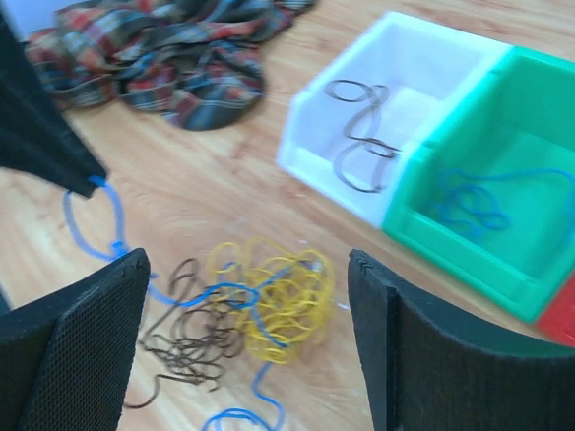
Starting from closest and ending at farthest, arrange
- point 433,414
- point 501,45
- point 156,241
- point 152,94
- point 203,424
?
point 433,414 < point 203,424 < point 501,45 < point 156,241 < point 152,94

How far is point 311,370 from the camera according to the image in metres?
0.326

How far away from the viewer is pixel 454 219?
14.31 inches

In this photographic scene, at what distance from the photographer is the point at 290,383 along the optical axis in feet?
1.065

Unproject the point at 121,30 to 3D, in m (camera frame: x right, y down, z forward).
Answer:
(-0.206, -0.231, 0.508)

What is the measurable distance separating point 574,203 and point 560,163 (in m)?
0.040

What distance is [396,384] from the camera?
0.097m

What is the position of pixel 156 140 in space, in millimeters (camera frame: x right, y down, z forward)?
(-160, -91, 504)

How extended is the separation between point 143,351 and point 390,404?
31.0cm

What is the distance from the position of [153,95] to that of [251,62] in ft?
0.421

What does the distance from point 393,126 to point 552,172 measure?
0.145m

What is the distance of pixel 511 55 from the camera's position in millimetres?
343

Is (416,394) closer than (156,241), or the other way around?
(416,394)

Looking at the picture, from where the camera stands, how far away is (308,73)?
1.665ft

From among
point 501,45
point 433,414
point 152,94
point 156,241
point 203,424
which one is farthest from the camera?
point 152,94

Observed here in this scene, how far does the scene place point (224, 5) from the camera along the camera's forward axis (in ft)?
1.672

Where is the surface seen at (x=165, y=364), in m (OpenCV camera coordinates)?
(-0.103, 0.125, 0.353)

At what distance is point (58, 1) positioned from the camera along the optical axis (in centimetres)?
57.0

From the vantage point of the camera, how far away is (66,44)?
49.6 centimetres

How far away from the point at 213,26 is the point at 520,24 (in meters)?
0.347

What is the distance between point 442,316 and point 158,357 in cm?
32.0

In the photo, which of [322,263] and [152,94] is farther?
[152,94]
